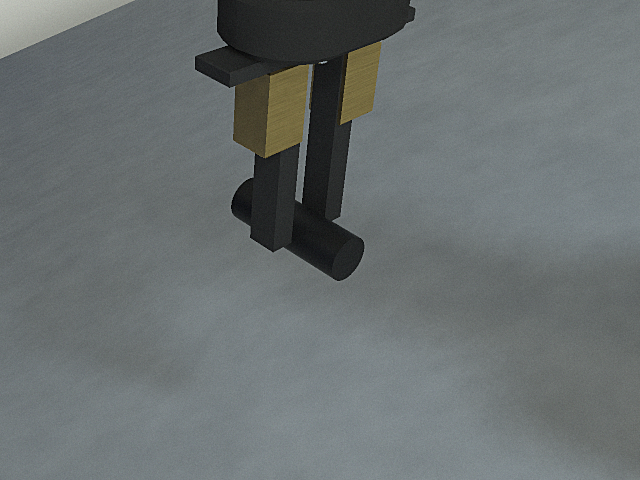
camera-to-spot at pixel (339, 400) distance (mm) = 616
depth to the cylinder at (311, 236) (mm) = 406
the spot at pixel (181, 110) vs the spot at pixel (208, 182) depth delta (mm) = 468
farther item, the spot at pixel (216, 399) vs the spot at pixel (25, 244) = spot at pixel (25, 244)
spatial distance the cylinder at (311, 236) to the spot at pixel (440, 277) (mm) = 320
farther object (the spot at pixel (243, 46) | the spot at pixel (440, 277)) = spot at pixel (440, 277)
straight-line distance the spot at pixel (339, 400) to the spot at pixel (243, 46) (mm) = 330
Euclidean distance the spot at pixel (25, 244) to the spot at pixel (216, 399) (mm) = 690
